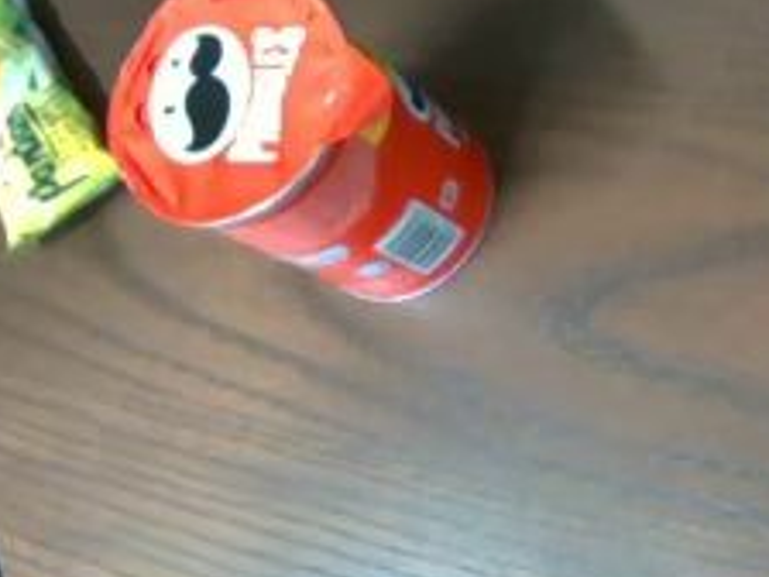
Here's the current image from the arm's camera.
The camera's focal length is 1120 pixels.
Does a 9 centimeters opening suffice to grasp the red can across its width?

Yes

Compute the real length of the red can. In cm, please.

11.3 centimeters

